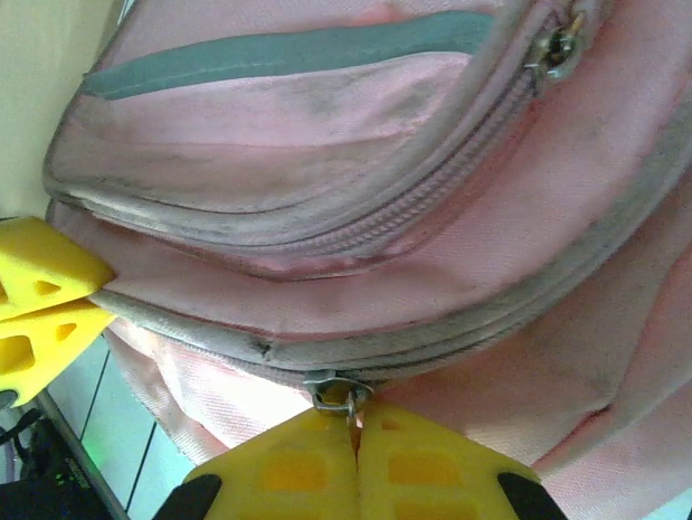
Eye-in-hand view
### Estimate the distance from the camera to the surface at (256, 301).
Roughly 9.7 cm.

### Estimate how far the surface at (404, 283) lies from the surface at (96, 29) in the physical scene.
Roughly 63.8 cm.

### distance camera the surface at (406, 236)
Roughly 8.6 cm.

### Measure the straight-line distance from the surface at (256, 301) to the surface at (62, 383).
Roughly 45.7 cm.

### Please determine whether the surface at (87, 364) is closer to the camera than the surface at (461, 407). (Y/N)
N.

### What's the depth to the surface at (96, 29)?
Roughly 55.0 cm.

